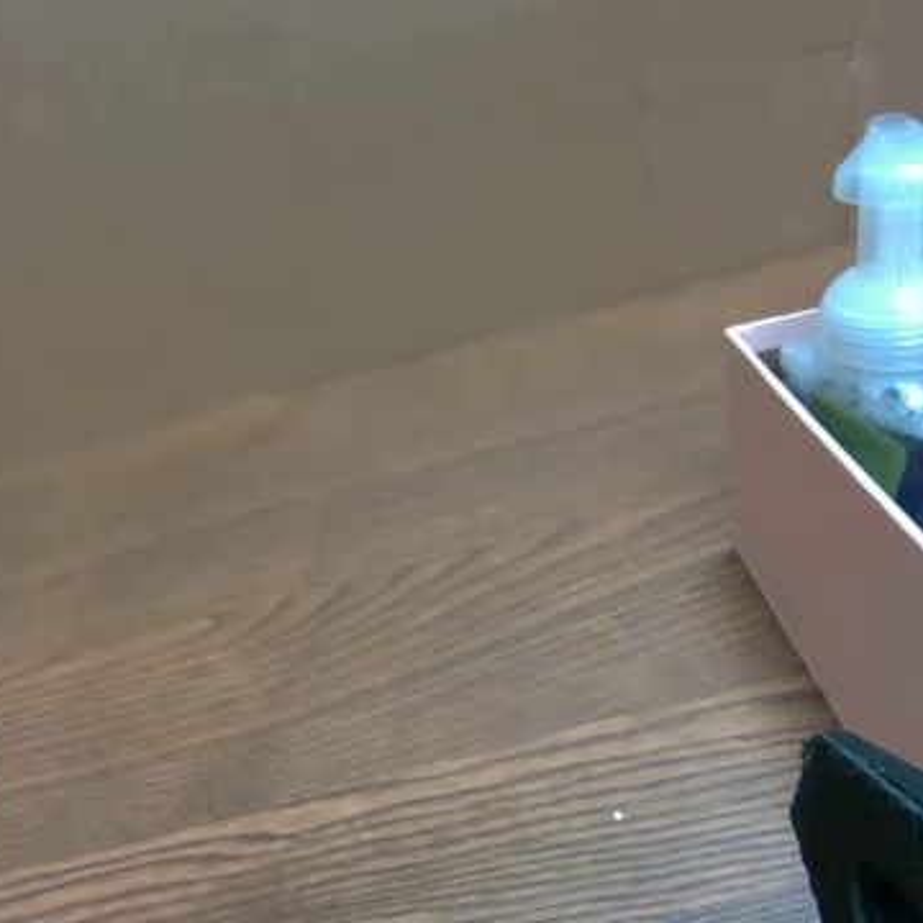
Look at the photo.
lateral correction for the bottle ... right
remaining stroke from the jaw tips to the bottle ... 0.15m
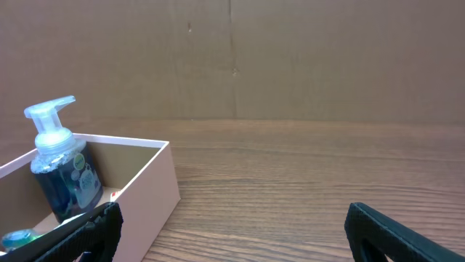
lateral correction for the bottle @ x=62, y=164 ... left
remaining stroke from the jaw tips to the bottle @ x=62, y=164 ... 0.19m
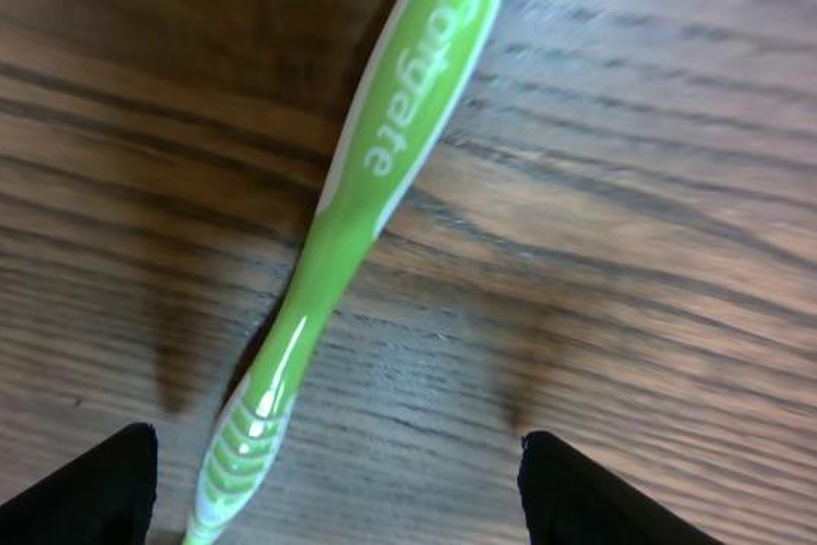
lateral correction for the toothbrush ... right
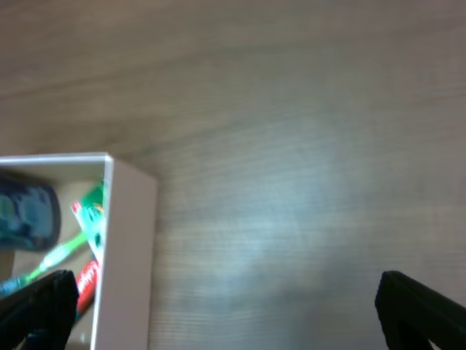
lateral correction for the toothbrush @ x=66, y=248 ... left
